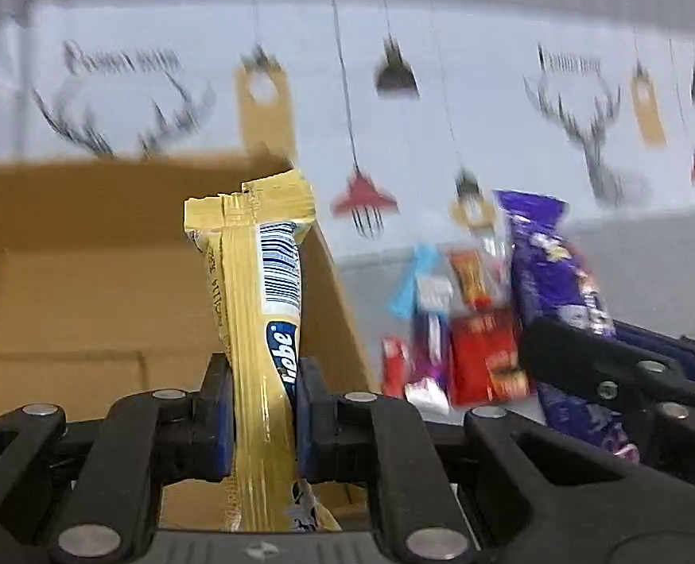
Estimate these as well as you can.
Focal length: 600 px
Question: For this image, is the camera closer to pixel (611, 184) or not, when compared with pixel (87, 206)? (yes/no)
Answer: No.

Question: In terms of distance from the camera, by what margin does pixel (66, 114) exceed pixel (412, 445)? [inches]
Answer: 17.8 inches.

Question: What's the depth to pixel (153, 286)? [inches]
Answer: 20.3 inches.

